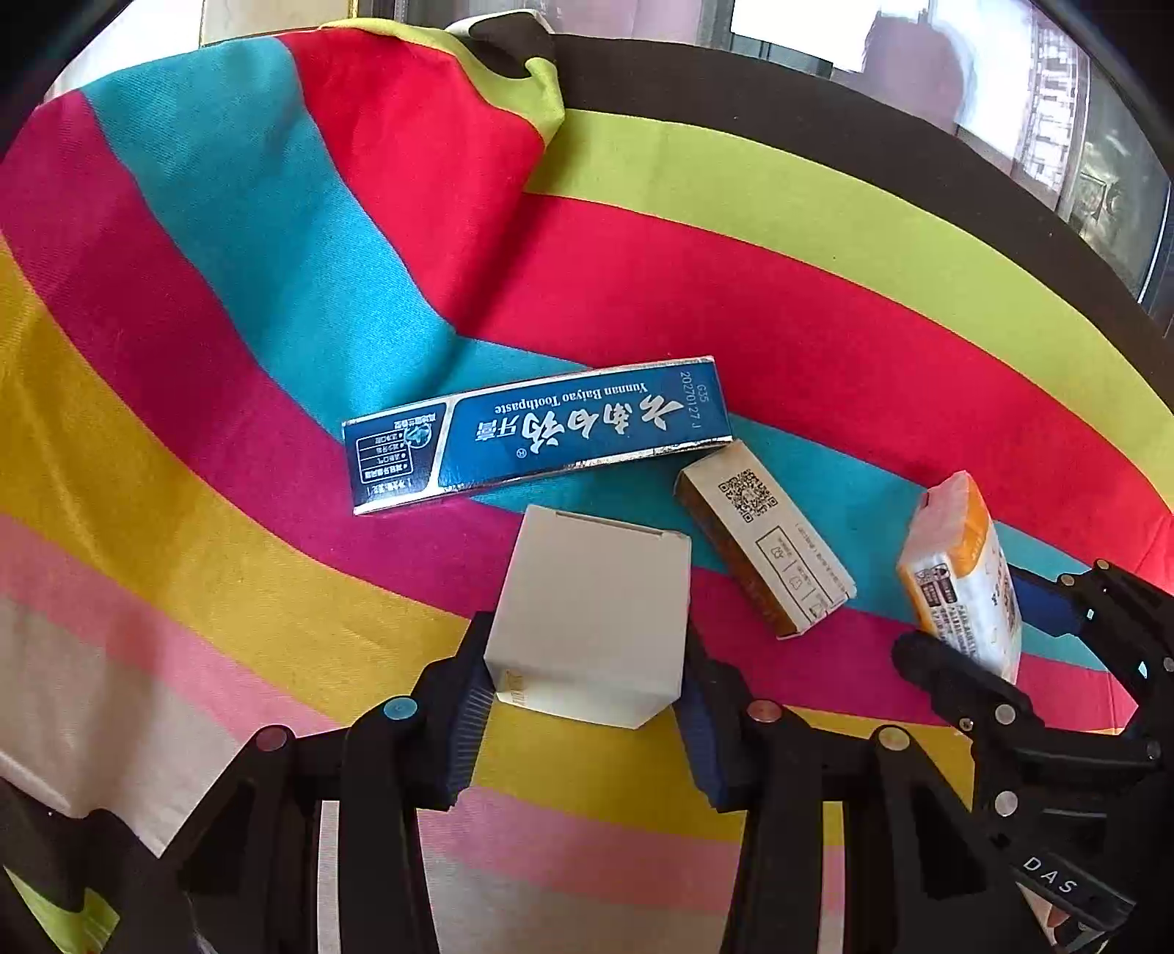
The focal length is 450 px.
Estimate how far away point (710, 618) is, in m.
0.139
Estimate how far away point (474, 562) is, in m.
0.142
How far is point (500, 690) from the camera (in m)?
0.105
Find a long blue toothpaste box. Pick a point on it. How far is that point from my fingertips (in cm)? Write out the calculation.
Where the fingertips would meet: pixel (580, 622), depth ≈ 13.1 cm
Long blue toothpaste box: pixel (470, 442), depth ≈ 14.6 cm
Ahead = object depth − fingertip depth = 14.6 − 13.1 = 1.5 cm
Right of the fingertips ≈ -3.6 cm
Down from the fingertips ≈ -5.5 cm
Straight-line distance = √(ahead² + right² + down²) = √(1.5² + (-3.6)² + (-5.5)²) = 6.7 cm
